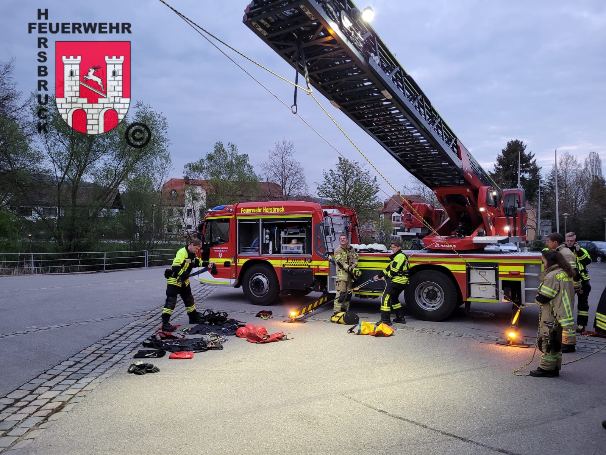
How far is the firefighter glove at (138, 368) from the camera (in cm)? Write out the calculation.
Endpoints: (127, 370), (146, 370)
Real span ≈ 22.8 cm
Span in pixels = 146 - 127 = 19 px
Focal length ≈ 410 px
Distance = focal length · real span / span in pixels = 410 · 22.8 / 19 = 492.0 cm
